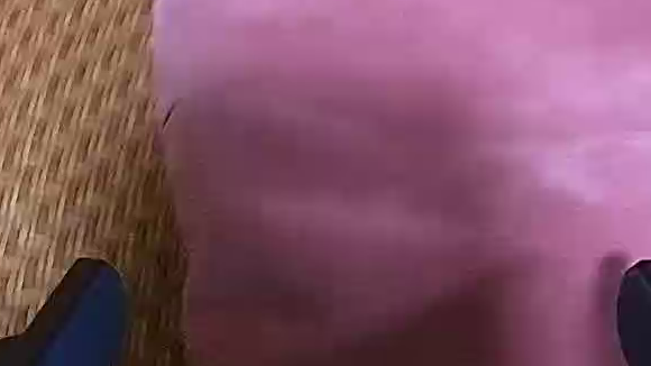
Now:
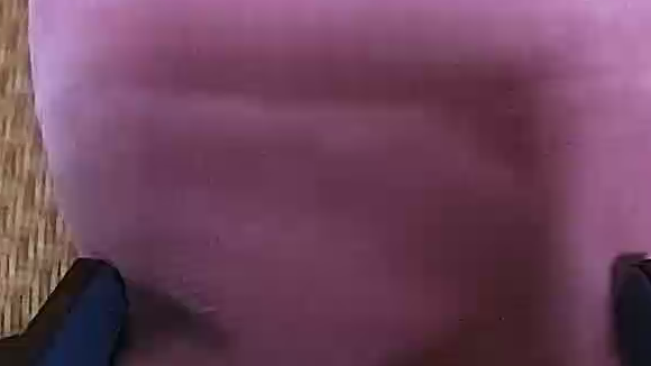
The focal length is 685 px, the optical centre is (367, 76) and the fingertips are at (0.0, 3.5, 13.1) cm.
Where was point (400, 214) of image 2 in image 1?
[473, 239]
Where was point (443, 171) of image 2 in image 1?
[505, 212]
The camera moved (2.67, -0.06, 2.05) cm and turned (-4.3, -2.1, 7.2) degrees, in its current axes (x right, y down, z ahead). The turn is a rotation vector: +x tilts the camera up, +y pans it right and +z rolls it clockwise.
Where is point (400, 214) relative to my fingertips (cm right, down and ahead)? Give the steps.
Match in image 1: (473, 239)
Lens distortion: small
With the camera's turn undone = (473, 239) rotated by (4.3, 2.1, -7.2) degrees = (513, 171)
Disparity in x = 513 - 400 = 113 px
Pixels from centre = 513 - 367 = 146 px
Depth = (focal length × move right - pixels from centre × move ahead) / disparity = (685 × 2.67 - 146 × 2.05) / 113 = (1828.95 - 299.3) / 113 = 1529.65 / 113 = 13.5 cm
Right of the camera = (x - centre x) × depth / focal length = (400 - 367) × 13.5 / 685 = 0.7 cm
Down from the camera = (y - centre y) × depth / focal length = (214 - 76) × 13.5 / 685 = 2.7 cm
Offset = (right, down, depth) - fingertips = (0.7, 2.7, 13.5) - (0.0, 3.5, 13.1) = (0.7, -0.8, 0.4) cm
Between the fingers? maybe
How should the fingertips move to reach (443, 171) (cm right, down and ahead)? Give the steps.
Match in image 1: (505, 212)
Lens distortion: small
With the camera's turn undone = (505, 212) rotated by (4.3, 2.1, -7.2) degrees = (542, 141)
Disparity in x = 542 - 443 = 99 px
Pixels from centre = 542 - 367 = 175 px
Depth = (focal length × move right - pixels from centre × move ahead) / disparity = (685 × 2.67 - 175 × 2.05) / 99 = (1828.95 - 358.75) / 99 = 1470.2 / 99 = 14.9 cm
Right of the camera = (x - centre x) × depth / focal length = (443 - 367) × 14.9 / 685 = 1.7 cm
Down from the camera = (y - centre y) × depth / focal length = (171 - 76) × 14.9 / 685 = 2.1 cm
Offset = (right, down, depth) - fingertips = (1.7, 2.1, 14.9) - (0.0, 3.5, 13.1) = (1.7, -1.4, 1.8) cm
Between the fingers? no
